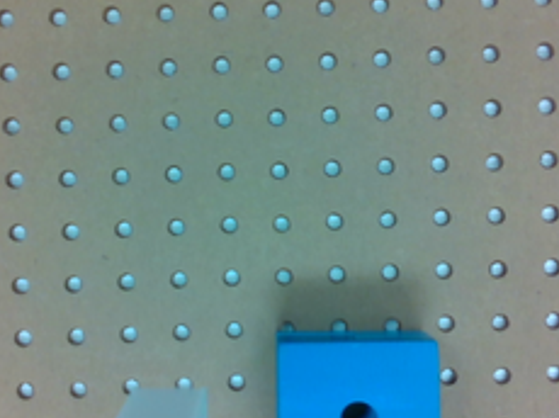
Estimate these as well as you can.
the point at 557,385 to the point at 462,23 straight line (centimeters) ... 17.3
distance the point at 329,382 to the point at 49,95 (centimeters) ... 18.1
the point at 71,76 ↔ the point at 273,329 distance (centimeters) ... 15.0
